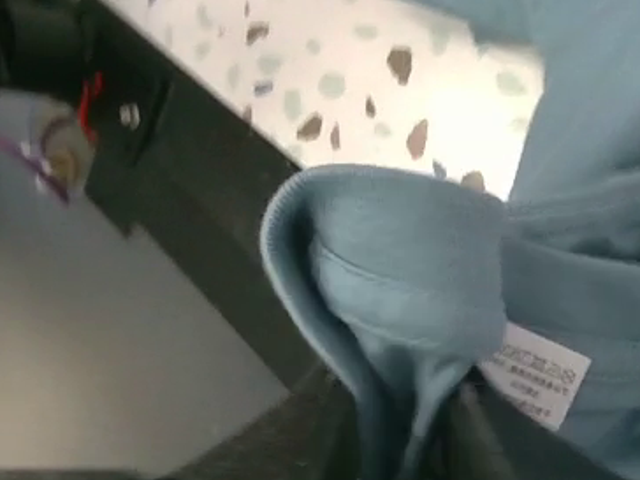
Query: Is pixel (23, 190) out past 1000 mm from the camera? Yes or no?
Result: No
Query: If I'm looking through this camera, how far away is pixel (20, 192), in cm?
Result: Approximately 61.4 cm.
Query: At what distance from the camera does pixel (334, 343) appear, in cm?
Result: Its depth is about 11.0 cm.
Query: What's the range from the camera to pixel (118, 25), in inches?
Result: The camera is 19.9 in from pixel (118, 25).
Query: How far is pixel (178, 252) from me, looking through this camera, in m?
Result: Close to 0.475 m.
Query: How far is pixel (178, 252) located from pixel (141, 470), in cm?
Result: It comes to 16.8 cm.
